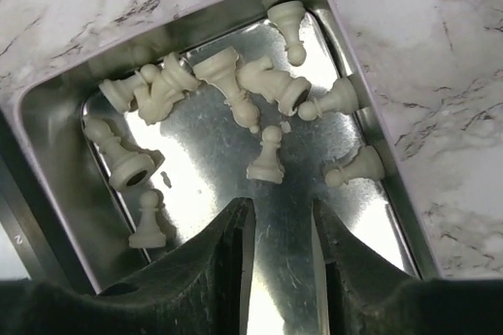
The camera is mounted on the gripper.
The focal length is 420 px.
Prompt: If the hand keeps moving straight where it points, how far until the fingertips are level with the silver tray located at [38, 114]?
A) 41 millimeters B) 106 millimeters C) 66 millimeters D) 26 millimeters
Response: D

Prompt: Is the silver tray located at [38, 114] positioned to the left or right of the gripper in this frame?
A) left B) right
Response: A

